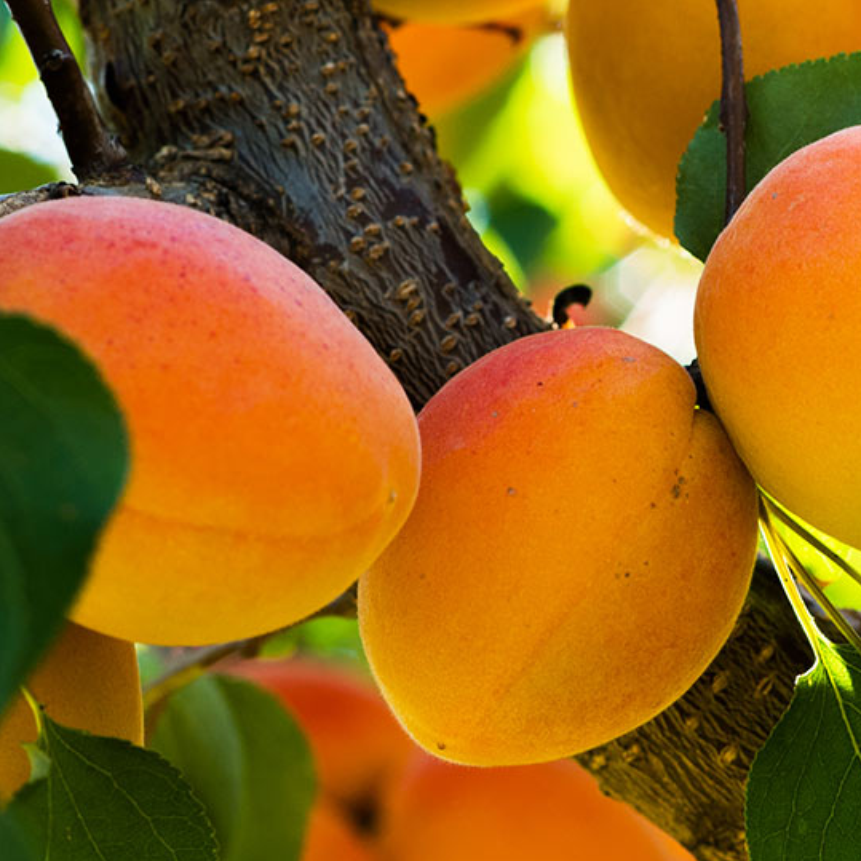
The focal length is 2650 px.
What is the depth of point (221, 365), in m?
0.272
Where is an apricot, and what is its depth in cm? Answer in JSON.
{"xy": [559, 551], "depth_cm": 29.9}
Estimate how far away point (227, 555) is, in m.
0.272
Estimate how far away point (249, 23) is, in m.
0.380
